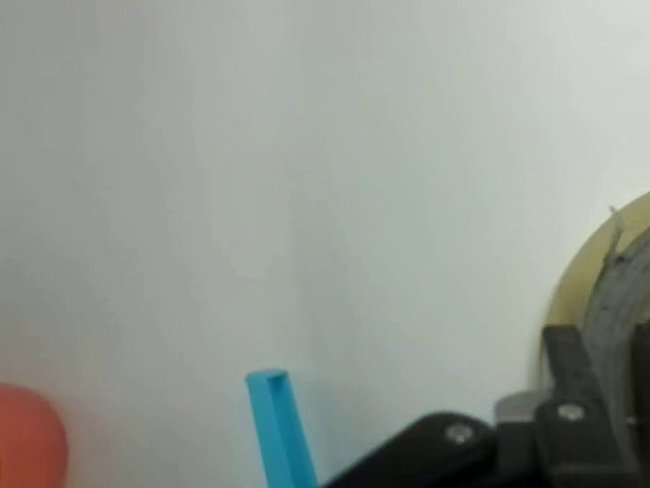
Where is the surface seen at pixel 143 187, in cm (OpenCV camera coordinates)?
(-5.9, -1.9, 28.0)

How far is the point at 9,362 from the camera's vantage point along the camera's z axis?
11.43 inches

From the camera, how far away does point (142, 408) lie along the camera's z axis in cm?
27.7

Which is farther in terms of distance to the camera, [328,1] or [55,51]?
[55,51]

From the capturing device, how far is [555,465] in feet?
0.337

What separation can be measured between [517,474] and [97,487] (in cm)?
20.0

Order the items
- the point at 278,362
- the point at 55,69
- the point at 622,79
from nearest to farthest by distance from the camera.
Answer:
the point at 622,79
the point at 278,362
the point at 55,69

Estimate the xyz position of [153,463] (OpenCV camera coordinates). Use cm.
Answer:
(-5.6, 7.4, 27.5)

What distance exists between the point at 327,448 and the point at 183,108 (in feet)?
0.401

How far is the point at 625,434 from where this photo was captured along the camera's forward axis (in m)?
0.156

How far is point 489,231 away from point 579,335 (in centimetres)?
9.8

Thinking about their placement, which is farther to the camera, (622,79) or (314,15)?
(314,15)

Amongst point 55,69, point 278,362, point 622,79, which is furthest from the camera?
point 55,69

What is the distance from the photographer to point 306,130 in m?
0.266

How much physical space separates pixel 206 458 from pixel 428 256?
100mm

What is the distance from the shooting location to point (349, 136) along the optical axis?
0.859 feet

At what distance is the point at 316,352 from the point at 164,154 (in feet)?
0.275

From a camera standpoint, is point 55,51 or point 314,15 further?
point 55,51

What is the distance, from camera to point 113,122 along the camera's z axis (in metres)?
0.284

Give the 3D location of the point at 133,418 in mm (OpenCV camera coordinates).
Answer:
(-63, 59, 277)

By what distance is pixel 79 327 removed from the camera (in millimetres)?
284

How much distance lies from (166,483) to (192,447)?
15 millimetres

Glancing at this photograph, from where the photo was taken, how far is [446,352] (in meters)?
0.249
